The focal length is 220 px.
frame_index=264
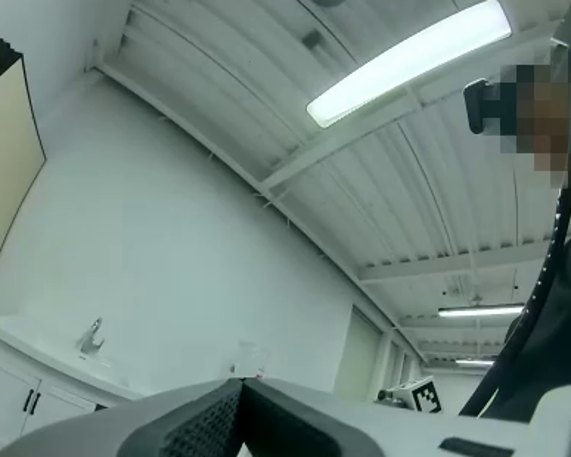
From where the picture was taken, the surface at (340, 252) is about 3.00 m away.
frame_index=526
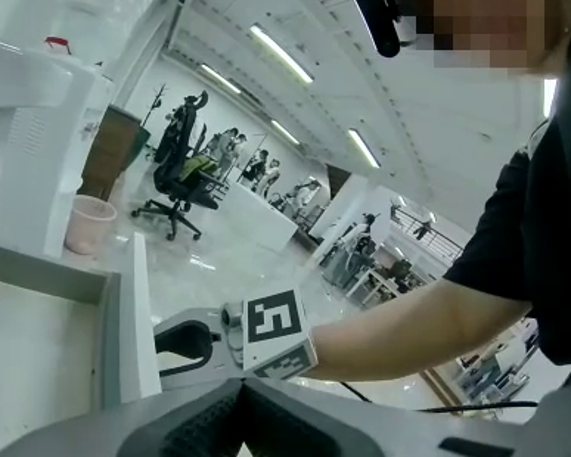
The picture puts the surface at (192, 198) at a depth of 1.81 m.
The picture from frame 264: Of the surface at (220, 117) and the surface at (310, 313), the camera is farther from the surface at (310, 313).
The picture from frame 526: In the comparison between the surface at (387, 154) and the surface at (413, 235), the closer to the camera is the surface at (387, 154).
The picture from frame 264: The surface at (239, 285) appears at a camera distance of 2.01 m.
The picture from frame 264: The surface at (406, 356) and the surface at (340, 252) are 4.08 m apart.
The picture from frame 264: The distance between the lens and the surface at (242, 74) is 1.66 m.
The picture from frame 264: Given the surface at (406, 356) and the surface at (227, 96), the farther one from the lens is the surface at (406, 356).
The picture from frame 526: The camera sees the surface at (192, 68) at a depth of 4.70 m.
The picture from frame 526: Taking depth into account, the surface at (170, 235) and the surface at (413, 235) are 5.77 m apart.
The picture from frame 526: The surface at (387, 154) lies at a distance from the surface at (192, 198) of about 4.51 m.
